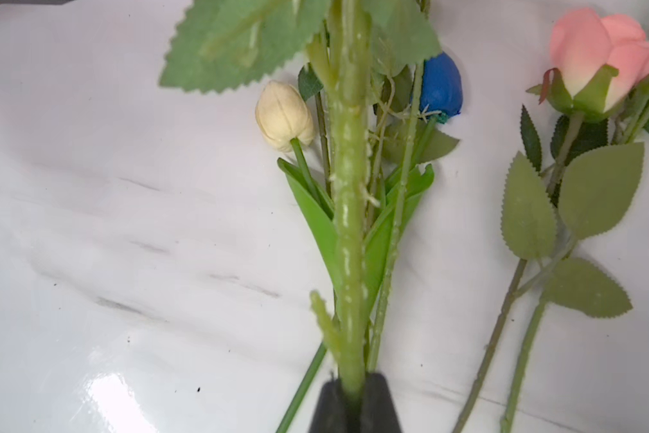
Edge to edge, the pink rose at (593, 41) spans 5.3 centimetres.
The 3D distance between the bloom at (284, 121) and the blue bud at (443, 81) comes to 10.2 centimetres.
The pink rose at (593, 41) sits 24.5 centimetres from the camera.
